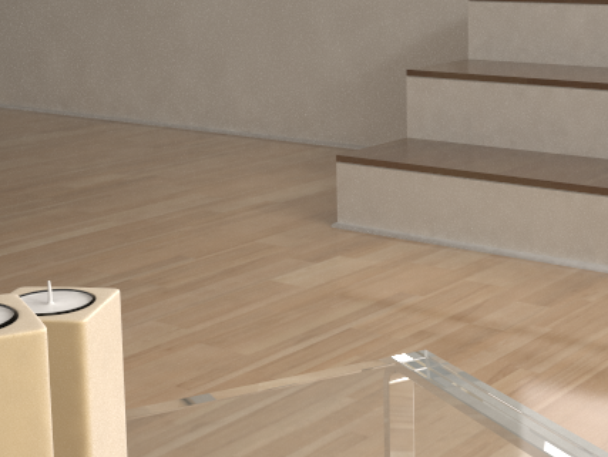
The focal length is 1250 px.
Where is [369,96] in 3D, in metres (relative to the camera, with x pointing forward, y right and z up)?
(3.40, 0.18, 0.36)

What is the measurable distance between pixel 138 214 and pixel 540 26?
38.5 inches

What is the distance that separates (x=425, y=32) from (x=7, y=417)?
277 cm

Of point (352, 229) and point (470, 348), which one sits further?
point (352, 229)

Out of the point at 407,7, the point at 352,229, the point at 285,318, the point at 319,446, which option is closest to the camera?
the point at 319,446

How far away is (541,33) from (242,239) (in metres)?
0.83

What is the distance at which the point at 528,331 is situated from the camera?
6.21ft

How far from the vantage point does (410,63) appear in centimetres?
329

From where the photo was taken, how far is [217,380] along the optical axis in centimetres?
174

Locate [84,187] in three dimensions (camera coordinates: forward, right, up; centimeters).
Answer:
(305, -52, 10)

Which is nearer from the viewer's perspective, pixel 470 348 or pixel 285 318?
pixel 470 348

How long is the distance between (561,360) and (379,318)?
0.33 metres

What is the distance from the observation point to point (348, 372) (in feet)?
3.38

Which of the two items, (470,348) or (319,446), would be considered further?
(470,348)

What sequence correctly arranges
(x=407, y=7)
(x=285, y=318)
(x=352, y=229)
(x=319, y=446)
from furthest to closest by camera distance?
(x=407, y=7) → (x=352, y=229) → (x=285, y=318) → (x=319, y=446)

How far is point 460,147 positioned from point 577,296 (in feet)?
2.03

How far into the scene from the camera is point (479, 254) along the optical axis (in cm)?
233

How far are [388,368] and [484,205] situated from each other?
133 cm

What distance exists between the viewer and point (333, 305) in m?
2.05

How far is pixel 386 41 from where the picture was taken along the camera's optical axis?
10.9 feet

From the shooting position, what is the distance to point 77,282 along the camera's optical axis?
223 centimetres

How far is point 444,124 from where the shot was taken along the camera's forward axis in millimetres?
2655

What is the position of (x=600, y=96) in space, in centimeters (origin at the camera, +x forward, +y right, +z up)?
(240, 58, 26)
